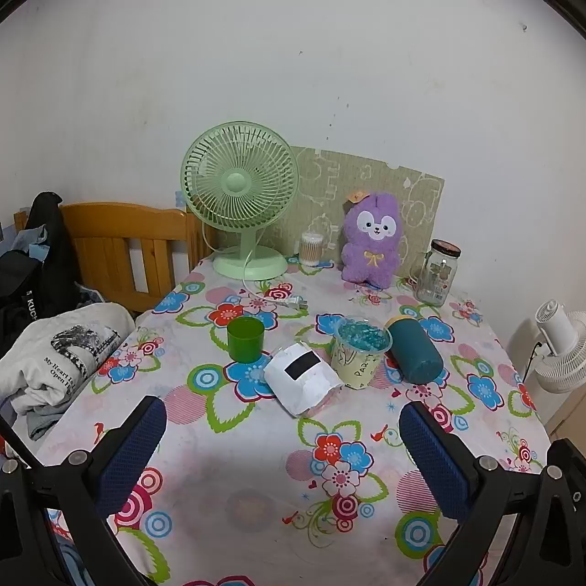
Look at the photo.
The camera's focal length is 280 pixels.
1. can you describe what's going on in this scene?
two dark gripper arms reach over a table covered with a colorful flowered cloth. a few household things are spread out on it, including cups, a jar, a stuffed toy and a fan. there's a wooden headboard and a pile of clothes off to the left, and another fan off to the right.
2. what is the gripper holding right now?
nothing, it's open and empty
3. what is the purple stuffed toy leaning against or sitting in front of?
it's sitting in front of a greenish patterned board propped against the wall.
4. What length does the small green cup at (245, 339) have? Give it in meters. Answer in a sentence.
The maximum extent of the small green cup at (245, 339) is roughly 0.069 m.
